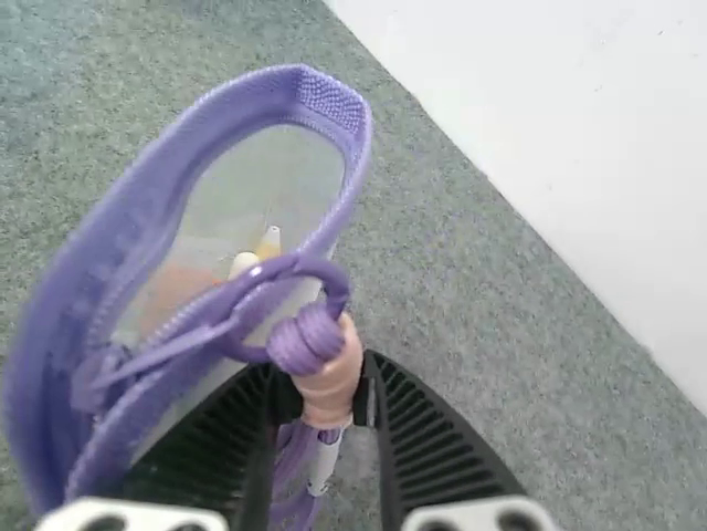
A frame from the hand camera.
**What's the depth of the surface at [341, 263] in this frame (cm)?**
36 cm

**How far does the camera sit from the surface at [208, 480] (cm)?**
8 cm

**how far apart the surface at [277, 56] and the surface at [686, 187]
I need it in cm.**
35 cm

**Given the surface at [277, 56] and the surface at [686, 187], return the one closer to the camera.**
the surface at [686, 187]

**At what distance from the camera does the surface at [192, 321] appear (cm)?**
11 cm

**distance from camera to the surface at [31, 153] (cm)?**
32 cm

